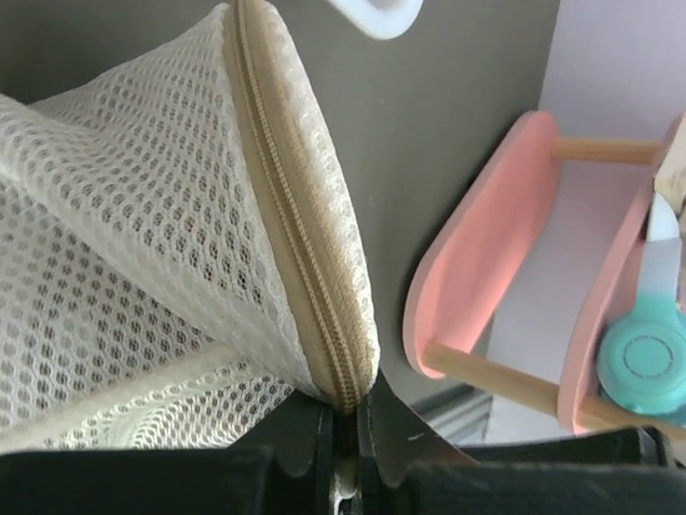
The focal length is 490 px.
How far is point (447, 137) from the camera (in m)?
0.517
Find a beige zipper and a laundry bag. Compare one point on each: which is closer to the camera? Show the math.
Beige zipper: pixel (313, 268), depth ≈ 9.8 cm
Laundry bag: pixel (152, 268), depth ≈ 11.8 cm
Compare the depths: 9.8 < 11.8
Closer: beige zipper
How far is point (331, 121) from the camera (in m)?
0.386
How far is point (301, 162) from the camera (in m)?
0.098
